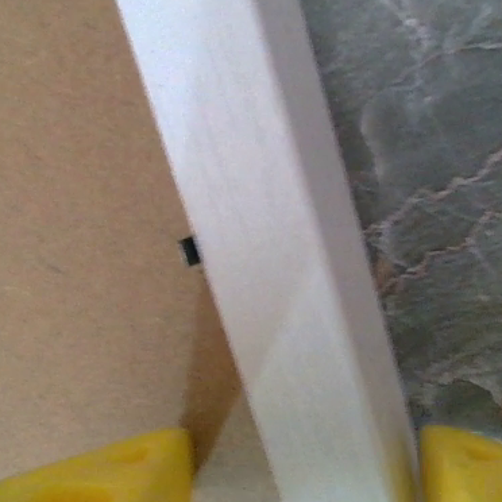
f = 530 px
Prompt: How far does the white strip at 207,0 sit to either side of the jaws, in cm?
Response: 1.3 left

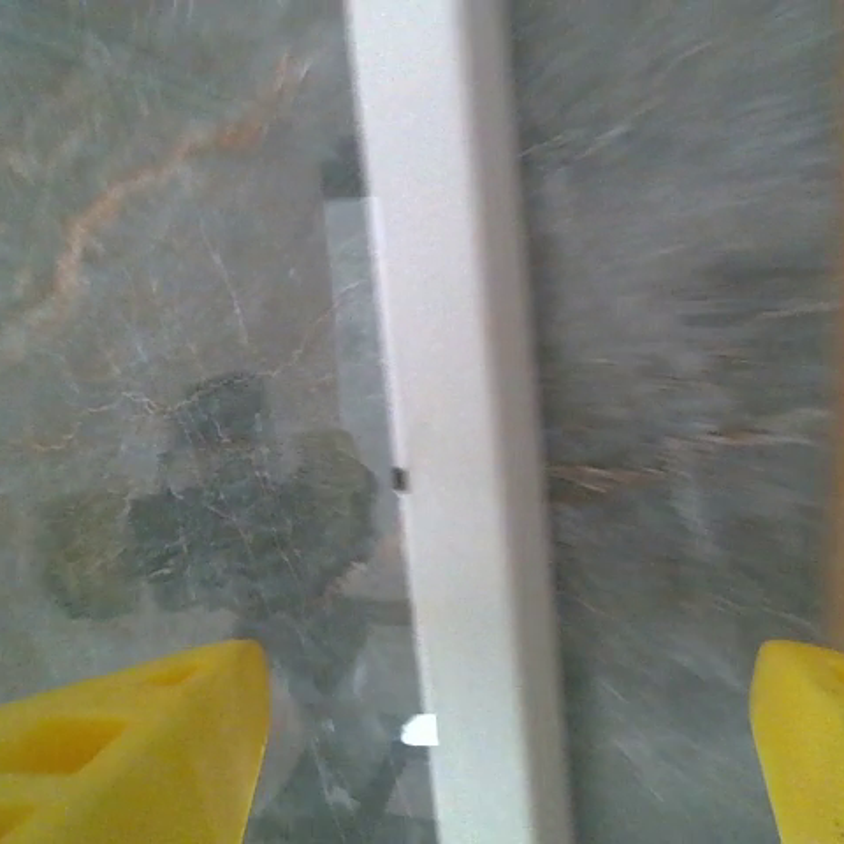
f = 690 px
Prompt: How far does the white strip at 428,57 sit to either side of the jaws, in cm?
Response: 1.4 left

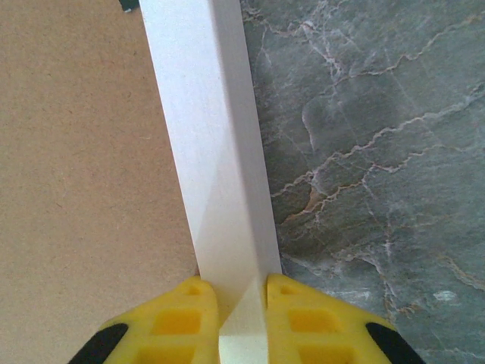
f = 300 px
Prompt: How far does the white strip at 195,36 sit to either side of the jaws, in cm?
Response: 1.3 left

